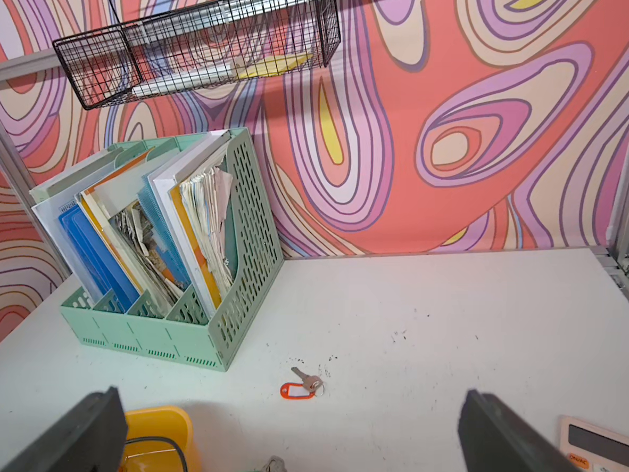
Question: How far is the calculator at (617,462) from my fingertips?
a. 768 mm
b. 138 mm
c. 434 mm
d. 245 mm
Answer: c

